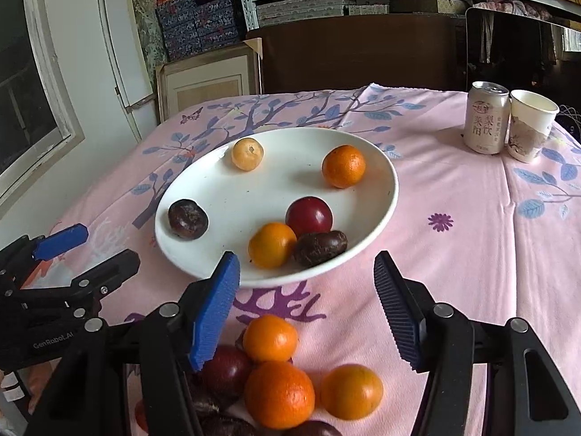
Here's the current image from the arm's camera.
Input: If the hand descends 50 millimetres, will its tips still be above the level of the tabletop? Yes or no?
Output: yes
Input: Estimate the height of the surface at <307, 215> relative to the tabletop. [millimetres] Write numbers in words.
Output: thirty-eight millimetres
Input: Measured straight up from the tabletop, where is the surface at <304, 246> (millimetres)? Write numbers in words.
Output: forty-two millimetres
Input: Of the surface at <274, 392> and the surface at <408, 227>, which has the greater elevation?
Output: the surface at <274, 392>
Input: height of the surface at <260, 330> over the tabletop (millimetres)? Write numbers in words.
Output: thirty millimetres
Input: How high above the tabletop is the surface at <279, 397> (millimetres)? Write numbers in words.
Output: thirty-nine millimetres
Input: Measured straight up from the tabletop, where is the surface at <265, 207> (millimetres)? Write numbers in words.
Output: zero millimetres
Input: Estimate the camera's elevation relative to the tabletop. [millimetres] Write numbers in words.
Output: one hundred ninety-four millimetres
